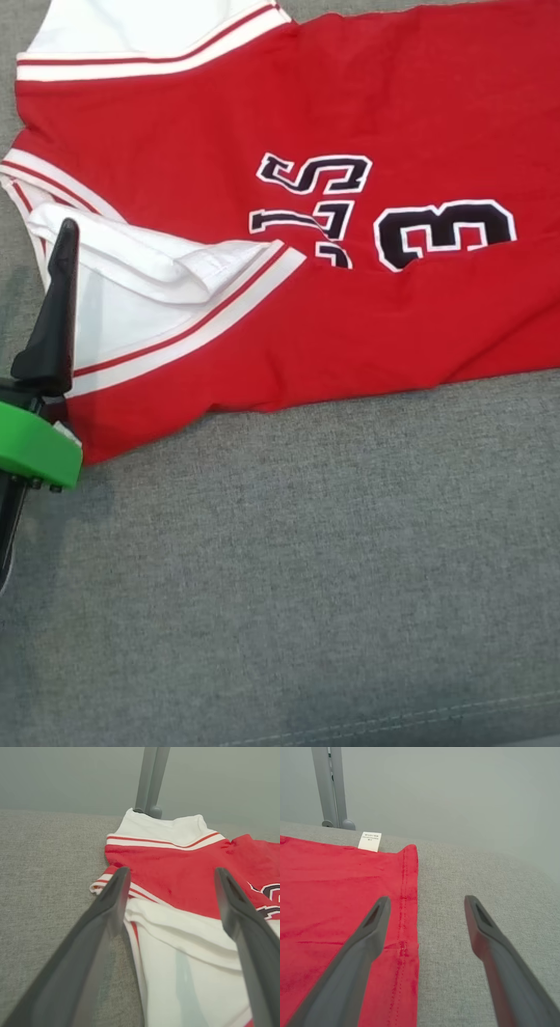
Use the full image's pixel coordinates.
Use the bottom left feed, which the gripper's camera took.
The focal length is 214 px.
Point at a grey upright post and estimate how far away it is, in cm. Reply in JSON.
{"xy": [154, 761], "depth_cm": 55.9}
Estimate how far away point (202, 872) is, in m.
0.229
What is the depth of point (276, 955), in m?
0.062
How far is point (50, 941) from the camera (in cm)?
14.1
